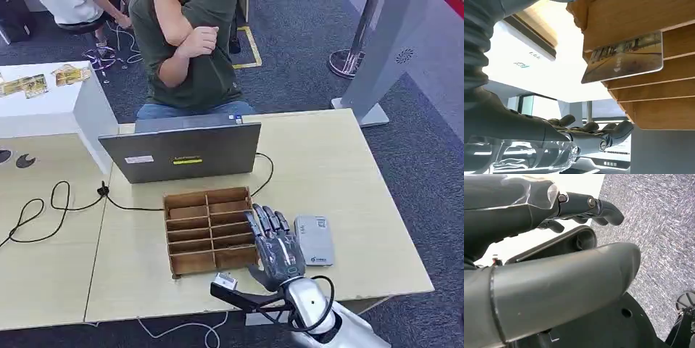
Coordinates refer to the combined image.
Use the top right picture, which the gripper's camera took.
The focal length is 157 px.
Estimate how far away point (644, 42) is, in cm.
10.9
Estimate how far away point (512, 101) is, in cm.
389.8
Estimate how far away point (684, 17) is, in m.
0.099
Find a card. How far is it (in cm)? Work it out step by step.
Location: (622, 58)
Edges: (587, 64), (663, 50)
Size in the image = √((663 - 587)² + (64 - 50)²) = 77 px
True size ≈ 5.6 cm
Depth = focal length · true size / size in the image = 157 · 5.6 / 77 = 11.4 cm
